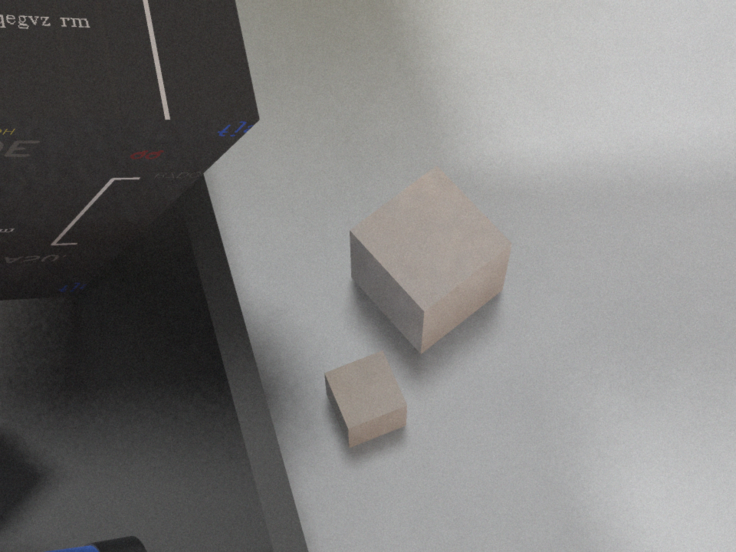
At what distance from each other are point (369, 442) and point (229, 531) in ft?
0.23

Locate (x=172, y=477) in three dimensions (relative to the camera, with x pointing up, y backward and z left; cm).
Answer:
(-8.3, -58.2, 8.1)

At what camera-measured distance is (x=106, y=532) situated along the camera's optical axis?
572 millimetres

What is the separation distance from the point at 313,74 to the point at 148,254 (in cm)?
11.9

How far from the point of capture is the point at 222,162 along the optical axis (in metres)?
0.65

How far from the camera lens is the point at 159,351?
1.983 feet

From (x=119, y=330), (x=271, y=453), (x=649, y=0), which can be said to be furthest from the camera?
(x=649, y=0)

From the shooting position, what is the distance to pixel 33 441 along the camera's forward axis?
588 millimetres

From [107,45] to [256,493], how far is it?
0.21 meters

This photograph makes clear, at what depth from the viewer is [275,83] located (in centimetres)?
66.3

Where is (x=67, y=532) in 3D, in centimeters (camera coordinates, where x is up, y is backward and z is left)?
(-10.4, -57.2, 12.2)

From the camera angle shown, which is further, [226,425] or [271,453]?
[226,425]

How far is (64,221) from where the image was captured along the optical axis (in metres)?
0.52

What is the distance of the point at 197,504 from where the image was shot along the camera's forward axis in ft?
1.89

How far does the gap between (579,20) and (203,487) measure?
28.6cm

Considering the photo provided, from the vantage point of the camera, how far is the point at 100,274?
61.9cm

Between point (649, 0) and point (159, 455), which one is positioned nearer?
point (159, 455)

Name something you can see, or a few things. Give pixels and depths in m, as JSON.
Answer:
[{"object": "block", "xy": [366, 399], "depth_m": 0.571}]
